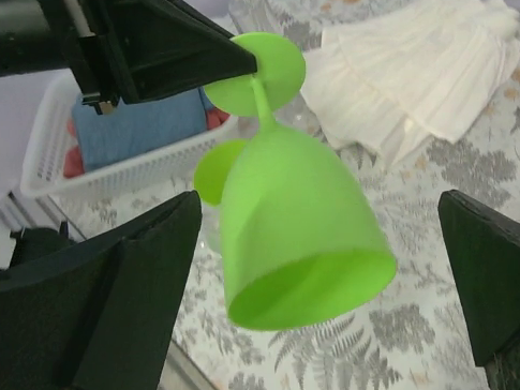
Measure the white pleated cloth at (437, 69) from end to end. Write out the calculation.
Physical span: about 33.6 cm
Endpoints: (313, 112), (518, 41)
Span in pixels = sqrt((518 - 313)^2 + (112 - 41)^2) = 217 px
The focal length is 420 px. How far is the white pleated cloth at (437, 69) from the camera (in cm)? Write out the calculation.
Depth = focal length * physical span / span in pixels = 420 * 33.6 / 217 = 65.0 cm
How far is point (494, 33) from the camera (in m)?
0.614
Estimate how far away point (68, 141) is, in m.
0.707
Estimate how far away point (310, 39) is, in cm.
79.0
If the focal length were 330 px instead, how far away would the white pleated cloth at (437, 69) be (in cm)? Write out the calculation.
Depth = focal length * physical span / span in pixels = 330 * 33.6 / 217 = 51.1 cm
